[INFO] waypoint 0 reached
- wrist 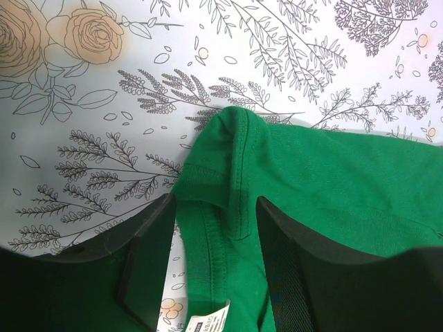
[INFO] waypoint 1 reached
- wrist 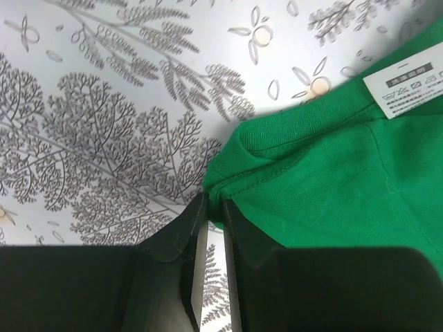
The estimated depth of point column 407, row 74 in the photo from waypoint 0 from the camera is 20 cm.
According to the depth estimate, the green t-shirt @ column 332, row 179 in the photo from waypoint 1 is 14 cm from the camera.
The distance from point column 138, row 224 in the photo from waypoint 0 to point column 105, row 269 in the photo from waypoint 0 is 4 cm.
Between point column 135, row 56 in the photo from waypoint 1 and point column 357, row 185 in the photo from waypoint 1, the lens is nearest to point column 135, row 56 in the photo from waypoint 1.
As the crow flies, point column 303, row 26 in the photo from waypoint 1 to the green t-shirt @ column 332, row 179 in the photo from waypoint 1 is 8 cm.
